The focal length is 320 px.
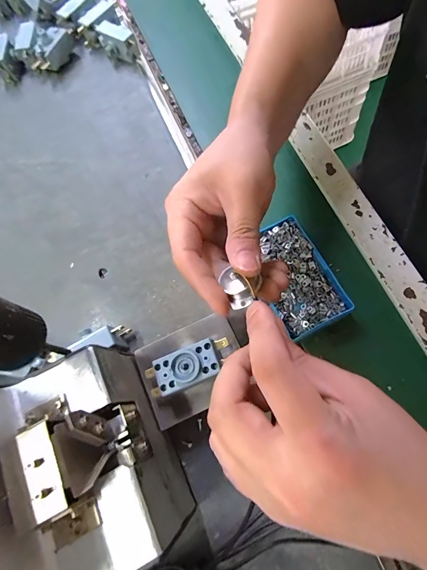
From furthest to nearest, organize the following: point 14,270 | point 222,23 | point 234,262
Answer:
point 222,23 > point 14,270 > point 234,262

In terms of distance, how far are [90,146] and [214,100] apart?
0.572 ft

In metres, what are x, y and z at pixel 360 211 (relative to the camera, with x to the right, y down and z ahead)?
(0.164, -0.081, 0.329)

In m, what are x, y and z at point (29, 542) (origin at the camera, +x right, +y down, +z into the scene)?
(-0.094, 0.134, 0.178)

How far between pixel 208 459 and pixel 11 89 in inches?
18.98

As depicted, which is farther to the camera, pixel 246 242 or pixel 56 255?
pixel 56 255

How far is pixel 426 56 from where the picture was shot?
0.730 feet

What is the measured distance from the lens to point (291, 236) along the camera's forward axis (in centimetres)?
31.0

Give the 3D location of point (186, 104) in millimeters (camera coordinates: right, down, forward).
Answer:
(-31, -239, 427)

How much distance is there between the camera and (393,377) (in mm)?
272

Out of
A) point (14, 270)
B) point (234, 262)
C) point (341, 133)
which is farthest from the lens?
point (341, 133)

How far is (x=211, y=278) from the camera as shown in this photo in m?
0.183

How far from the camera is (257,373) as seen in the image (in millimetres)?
135

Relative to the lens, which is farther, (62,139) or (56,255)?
(62,139)

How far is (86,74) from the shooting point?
0.416 m

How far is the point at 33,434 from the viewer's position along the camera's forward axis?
0.586ft

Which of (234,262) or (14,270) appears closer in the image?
(234,262)

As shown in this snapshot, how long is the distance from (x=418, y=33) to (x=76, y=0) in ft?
1.358

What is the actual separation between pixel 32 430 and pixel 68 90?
0.396 m

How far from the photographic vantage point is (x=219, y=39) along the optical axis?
1.481 feet

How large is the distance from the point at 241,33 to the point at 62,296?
0.423 meters

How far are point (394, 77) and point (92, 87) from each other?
0.340 m

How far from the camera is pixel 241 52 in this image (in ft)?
1.418
